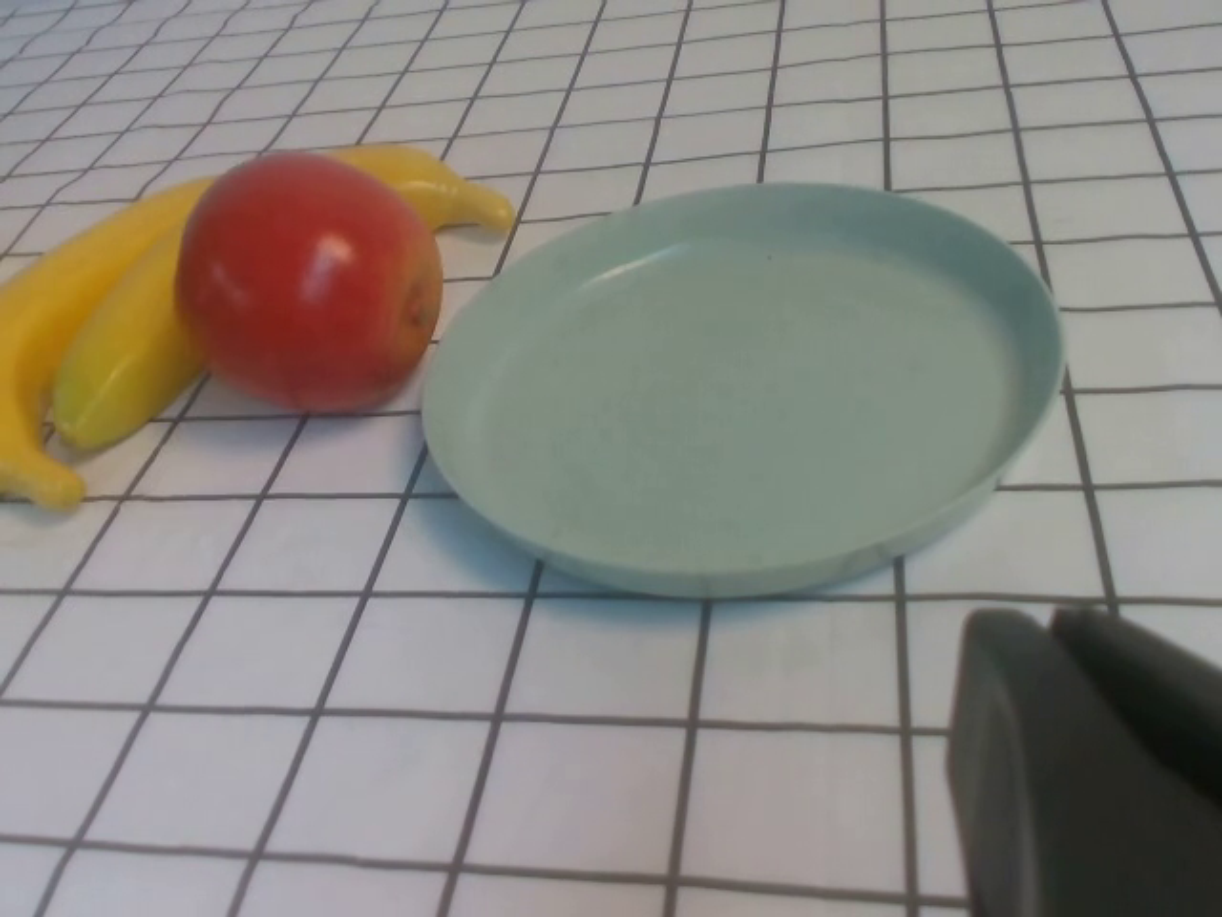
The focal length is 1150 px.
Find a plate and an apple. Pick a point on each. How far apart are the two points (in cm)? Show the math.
Plate: pixel (749, 390), depth ≈ 36.4 cm
Apple: pixel (308, 281), depth ≈ 33.8 cm
Difference across the image ≈ 13.5 cm
Depth difference = 36.4 − 33.8 = 2.6 cm
Straight-line distance = √(difference across the image² + depth difference²) = √(13.5² + 2.6²) = 13.7 cm
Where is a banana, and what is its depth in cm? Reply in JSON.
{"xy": [128, 362], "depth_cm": 39.1}
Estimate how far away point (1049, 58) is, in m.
0.502
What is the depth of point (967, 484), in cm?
31.6
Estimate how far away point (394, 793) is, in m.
0.280
